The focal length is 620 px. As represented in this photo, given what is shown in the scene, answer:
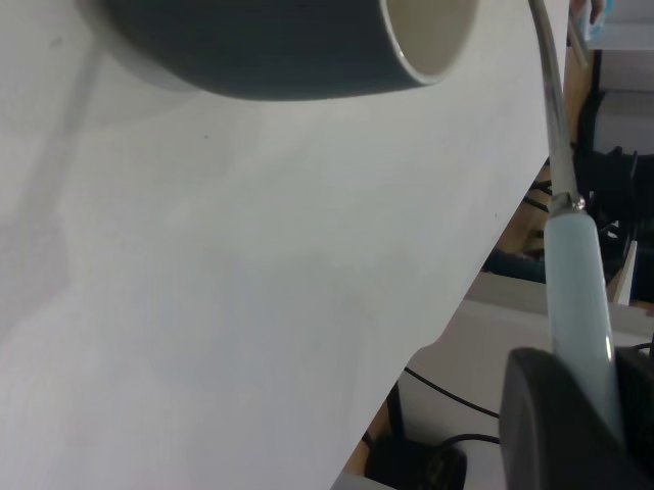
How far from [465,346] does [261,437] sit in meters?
1.872

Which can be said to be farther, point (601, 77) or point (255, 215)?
point (601, 77)

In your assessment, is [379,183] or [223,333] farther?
[379,183]

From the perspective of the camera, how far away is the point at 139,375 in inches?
8.89

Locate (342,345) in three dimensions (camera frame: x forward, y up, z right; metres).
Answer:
(0.360, -0.054, 0.005)

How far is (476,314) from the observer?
208.1 cm

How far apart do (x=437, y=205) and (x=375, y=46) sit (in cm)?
31.5

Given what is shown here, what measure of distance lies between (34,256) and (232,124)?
9.5 cm

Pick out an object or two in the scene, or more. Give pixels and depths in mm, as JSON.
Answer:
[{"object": "spoon handle", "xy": [577, 296], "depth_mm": 115}, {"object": "cup", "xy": [266, 46], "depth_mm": 162}]

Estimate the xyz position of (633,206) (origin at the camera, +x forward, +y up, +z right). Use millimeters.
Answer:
(3386, 243, 1602)

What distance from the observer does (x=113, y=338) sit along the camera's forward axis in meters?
0.212

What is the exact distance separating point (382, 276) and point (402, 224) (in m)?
0.039

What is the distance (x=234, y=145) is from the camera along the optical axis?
0.249 m

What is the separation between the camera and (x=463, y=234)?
0.523 metres

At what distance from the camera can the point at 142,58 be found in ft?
0.664

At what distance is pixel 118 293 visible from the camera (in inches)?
8.29

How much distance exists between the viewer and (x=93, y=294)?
202 millimetres

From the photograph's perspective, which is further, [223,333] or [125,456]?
[223,333]
